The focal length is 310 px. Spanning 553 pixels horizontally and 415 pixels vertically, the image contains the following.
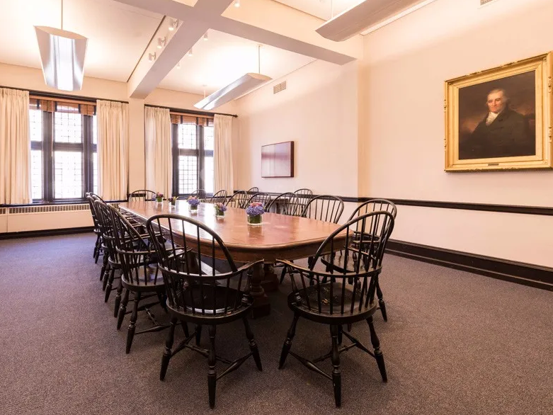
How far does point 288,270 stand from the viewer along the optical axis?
185 cm

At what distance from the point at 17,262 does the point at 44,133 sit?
301 cm

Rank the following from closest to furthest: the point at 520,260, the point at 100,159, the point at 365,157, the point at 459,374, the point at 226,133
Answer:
the point at 459,374, the point at 520,260, the point at 365,157, the point at 100,159, the point at 226,133

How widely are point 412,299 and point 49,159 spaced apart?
6.50 metres

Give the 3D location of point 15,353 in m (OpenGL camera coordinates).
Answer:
(-1.65, -0.91, -1.82)

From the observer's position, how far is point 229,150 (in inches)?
295

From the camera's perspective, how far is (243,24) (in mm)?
3456

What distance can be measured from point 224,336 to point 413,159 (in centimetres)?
342

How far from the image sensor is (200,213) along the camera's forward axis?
3.24 metres

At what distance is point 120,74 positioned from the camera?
5.76 m

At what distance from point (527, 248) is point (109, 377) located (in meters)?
3.90

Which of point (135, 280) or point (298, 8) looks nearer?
point (135, 280)

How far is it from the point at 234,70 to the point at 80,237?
4.26 meters

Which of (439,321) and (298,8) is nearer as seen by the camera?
(439,321)

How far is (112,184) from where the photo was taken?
6.09 meters

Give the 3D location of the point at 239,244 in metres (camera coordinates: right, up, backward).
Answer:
(-0.21, -0.21, -1.71)

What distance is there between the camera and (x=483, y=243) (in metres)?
3.68

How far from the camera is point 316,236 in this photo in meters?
2.01

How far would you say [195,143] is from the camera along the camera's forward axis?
23.8 feet

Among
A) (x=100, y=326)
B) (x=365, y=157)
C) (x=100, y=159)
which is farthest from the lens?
(x=100, y=159)

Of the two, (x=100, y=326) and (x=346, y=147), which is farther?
(x=346, y=147)

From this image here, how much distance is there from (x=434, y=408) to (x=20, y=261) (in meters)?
4.71

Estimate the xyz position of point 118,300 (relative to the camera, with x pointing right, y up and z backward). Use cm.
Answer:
(-120, -70, -224)
